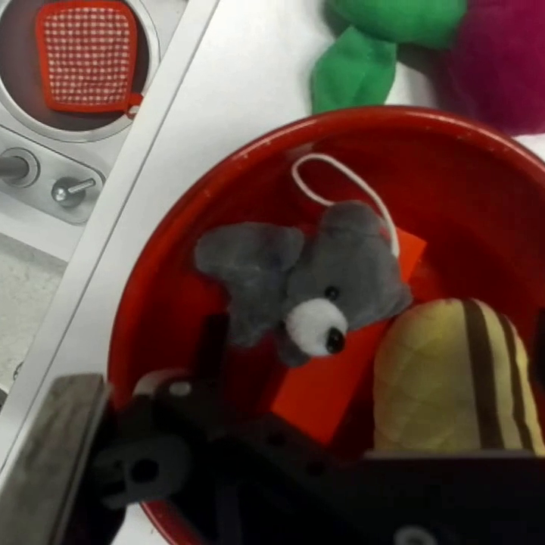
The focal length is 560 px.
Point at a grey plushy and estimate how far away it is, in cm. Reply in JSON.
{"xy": [319, 288], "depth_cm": 15.6}
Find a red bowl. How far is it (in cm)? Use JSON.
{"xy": [474, 195], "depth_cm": 17.8}
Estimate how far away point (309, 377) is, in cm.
20.1
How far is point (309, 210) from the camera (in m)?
0.188
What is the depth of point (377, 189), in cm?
18.6
